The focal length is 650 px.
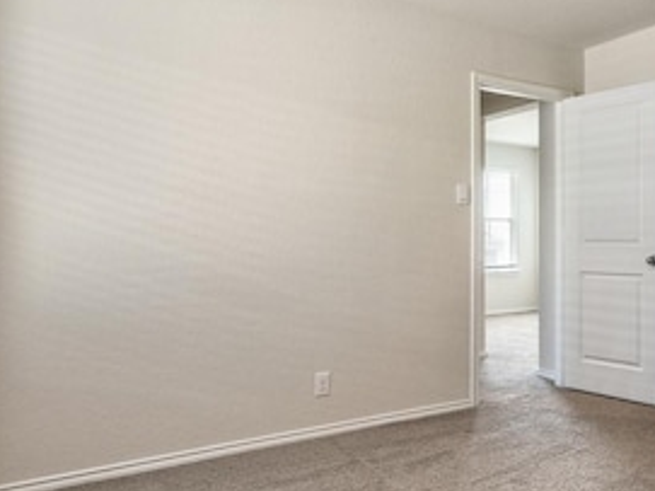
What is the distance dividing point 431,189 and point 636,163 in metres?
1.31

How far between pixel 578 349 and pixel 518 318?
4255mm

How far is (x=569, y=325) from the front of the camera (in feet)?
13.8

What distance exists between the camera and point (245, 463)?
3.27 m

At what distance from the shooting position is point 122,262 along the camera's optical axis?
3197 mm

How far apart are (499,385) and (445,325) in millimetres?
931

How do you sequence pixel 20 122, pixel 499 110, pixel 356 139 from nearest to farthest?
pixel 20 122 → pixel 356 139 → pixel 499 110

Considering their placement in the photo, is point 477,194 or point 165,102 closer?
point 165,102

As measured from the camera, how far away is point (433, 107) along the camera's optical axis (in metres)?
3.87

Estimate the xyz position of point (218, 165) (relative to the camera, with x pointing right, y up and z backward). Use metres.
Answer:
(-0.48, 0.39, -3.36)

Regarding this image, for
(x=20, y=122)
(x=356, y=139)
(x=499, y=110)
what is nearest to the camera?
(x=20, y=122)

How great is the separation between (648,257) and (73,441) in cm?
316

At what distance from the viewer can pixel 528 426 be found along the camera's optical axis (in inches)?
138

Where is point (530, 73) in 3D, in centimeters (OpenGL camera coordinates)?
(138, 116, -417)

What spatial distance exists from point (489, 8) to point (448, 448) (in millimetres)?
2521

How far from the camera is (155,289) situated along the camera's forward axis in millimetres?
3259

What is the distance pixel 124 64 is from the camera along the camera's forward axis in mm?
3197

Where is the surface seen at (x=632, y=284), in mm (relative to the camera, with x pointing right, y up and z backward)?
(1929, -248, -3769)

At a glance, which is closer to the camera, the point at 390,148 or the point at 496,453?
the point at 496,453

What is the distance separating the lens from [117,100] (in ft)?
10.4

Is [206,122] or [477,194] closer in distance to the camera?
[206,122]

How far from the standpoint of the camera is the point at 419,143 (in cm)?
383

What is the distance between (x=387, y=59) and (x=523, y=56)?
1046 mm
